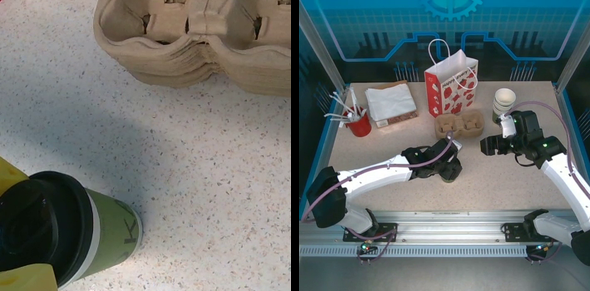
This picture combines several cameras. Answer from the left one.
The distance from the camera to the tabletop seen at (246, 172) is 30 centimetres.
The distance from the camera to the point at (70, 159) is 40 centimetres.
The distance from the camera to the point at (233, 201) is 30 centimetres.
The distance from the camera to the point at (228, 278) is 28 centimetres.
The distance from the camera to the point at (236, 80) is 27 centimetres.
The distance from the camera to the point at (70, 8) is 48 centimetres.
